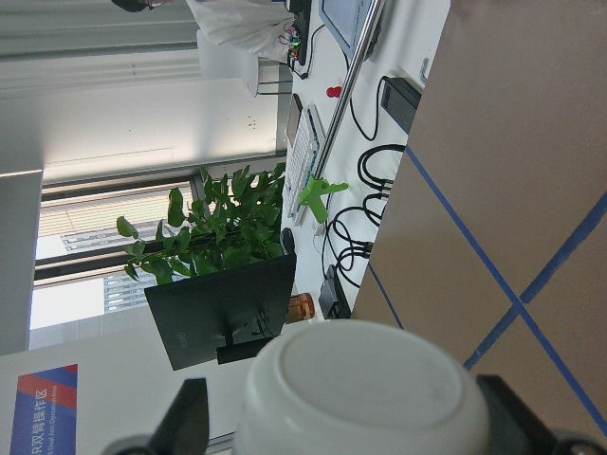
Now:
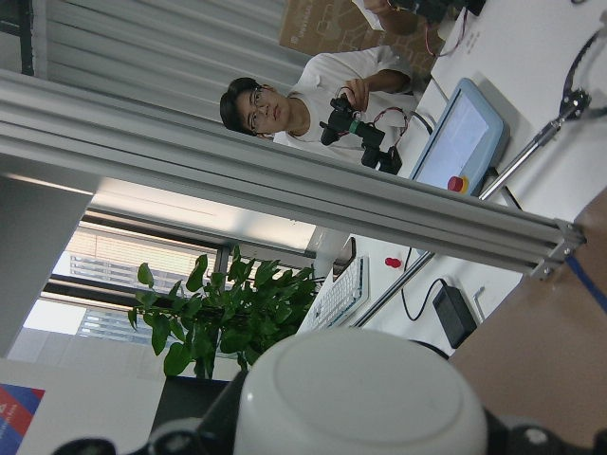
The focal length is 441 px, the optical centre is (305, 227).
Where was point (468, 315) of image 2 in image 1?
[418, 97]
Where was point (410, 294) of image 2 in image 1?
[362, 114]
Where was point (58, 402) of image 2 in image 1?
[93, 369]
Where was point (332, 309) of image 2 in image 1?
[299, 174]
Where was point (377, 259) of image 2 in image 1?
[322, 98]
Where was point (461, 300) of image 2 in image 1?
[409, 86]
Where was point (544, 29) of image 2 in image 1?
out of view
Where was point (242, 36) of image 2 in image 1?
out of view
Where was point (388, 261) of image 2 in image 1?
[330, 92]
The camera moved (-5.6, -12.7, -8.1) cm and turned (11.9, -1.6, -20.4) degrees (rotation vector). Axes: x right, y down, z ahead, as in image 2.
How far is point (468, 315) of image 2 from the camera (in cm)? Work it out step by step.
In image 1: (418, 97)
Lens distortion: small
Without the rotation = (418, 97) rotated by (-11.9, 1.6, 20.4) degrees = (449, 238)
Parallax in y = 238 - 315 = -77 px
Pixels from centre = 238 - 227 = 11 px
Depth = (focal length * move down - pixels from centre * move ahead) / parallax = (441 * (-12.7) - 11 * (-8.1)) / (-77) = (-5600.7 - (-89.1)) / (-77) = -5511.6 / (-77) = 71.6 cm
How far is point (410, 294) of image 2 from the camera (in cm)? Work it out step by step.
In image 1: (362, 114)
Lens distortion: small
Without the rotation = (362, 114) rotated by (-11.9, 1.6, 20.4) degrees = (392, 234)
Parallax in y = 234 - 294 = -60 px
Pixels from centre = 234 - 227 = 7 px
Depth = (focal length * move down - pixels from centre * move ahead) / parallax = (441 * (-12.7) - 7 * (-8.1)) / (-60) = (-5600.7 - (-56.7)) / (-60) = -5544 / (-60) = 92.4 cm
